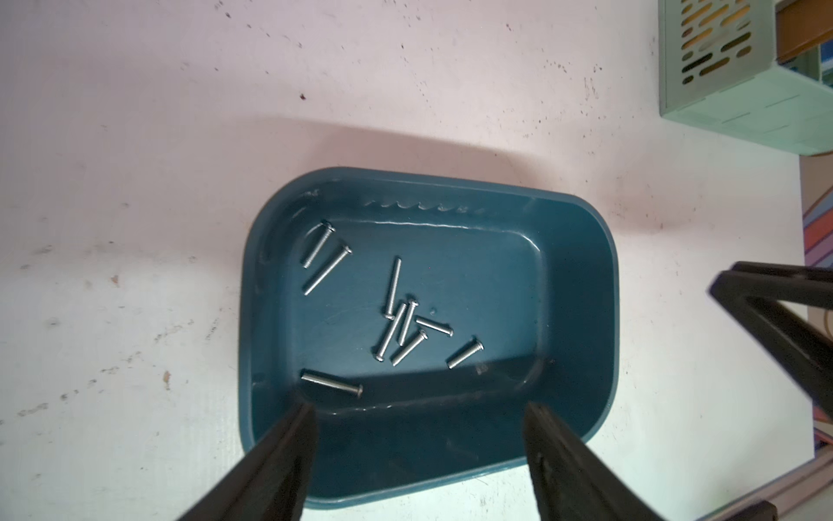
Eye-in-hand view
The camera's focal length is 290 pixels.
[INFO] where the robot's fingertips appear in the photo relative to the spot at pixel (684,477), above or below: Above.
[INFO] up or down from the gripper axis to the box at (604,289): Down.
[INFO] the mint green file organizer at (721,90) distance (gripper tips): 40.8 cm.
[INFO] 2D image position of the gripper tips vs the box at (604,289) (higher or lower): Lower.
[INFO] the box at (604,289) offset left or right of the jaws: Right 14.2 cm.
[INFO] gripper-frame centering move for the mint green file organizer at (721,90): Right 29.9 cm, up 9.6 cm.
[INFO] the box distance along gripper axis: 12.4 cm.
